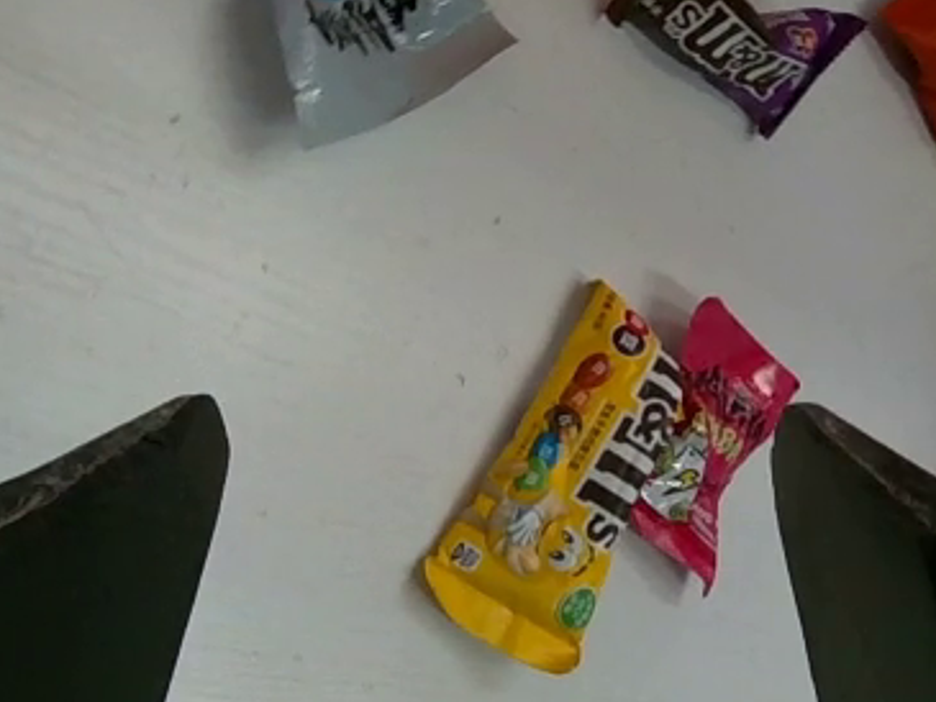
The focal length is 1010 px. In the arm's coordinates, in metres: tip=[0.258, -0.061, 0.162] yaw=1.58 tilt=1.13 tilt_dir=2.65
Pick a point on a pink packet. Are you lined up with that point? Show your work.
Pink packet: at (739, 388)
Where the gripper would land, going straight down: (101, 389)
Error right in the picture ≈ 0.250 m
Error up in the picture ≈ -0.007 m
Picture right, in the arm's axes = (cos(yaw), sin(yaw)) = (cos(1.58), sin(1.58)) = (-0.009, 1.000)
Picture up, in the arm's axes = (-sin(yaw), cos(yaw)) = (-1.000, -0.009)
Move = error right * picture right + error up * picture up = 0.250 * (-0.009, 1.000) + (-0.007) * (-1.000, -0.009) = (0.005, 0.250) m
Goal = tip + move = (0.258, -0.061) + (0.005, 0.250) = (0.263, 0.189) m
Distance to move = sqrt(0.005^2 + 0.250^2) = 0.250 m
Lined up (within 0.02 m)? 0.250 >= 0.02, so no
